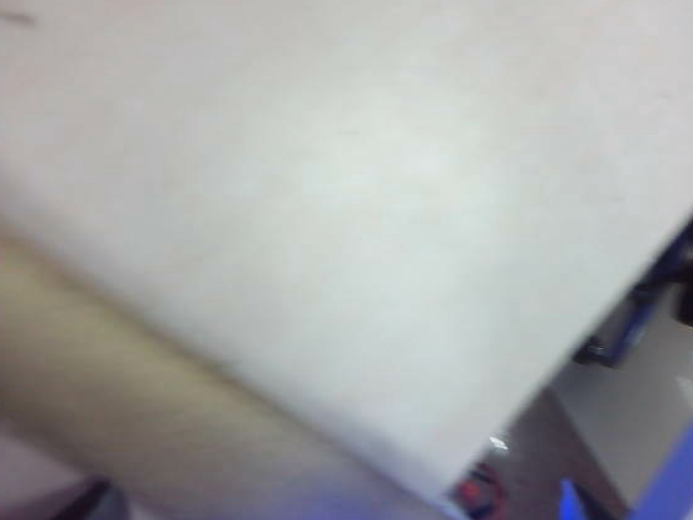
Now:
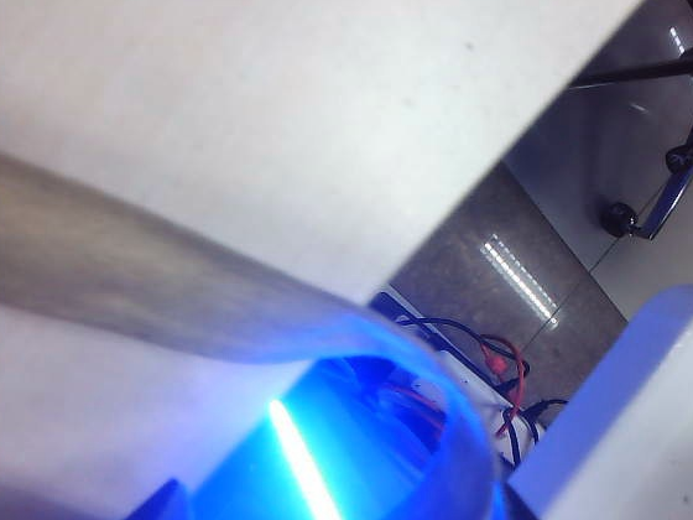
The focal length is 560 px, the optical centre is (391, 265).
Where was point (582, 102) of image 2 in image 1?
hidden
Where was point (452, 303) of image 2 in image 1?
hidden
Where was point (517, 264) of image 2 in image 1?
hidden
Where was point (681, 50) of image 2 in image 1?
hidden
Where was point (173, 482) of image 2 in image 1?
on the gripper
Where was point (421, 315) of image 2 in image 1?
hidden
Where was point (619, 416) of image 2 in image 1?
out of view
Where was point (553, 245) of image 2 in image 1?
hidden
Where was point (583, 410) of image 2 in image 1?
[648, 519]
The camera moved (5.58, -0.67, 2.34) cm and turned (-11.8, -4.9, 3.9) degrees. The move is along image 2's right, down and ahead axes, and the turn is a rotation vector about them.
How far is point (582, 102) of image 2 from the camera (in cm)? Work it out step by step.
In image 1: hidden, so can't triangulate
Depth by eye ≈ 107.6 cm
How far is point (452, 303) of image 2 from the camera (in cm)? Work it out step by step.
In image 1: hidden, so can't triangulate
Depth by eye ≈ 105.4 cm
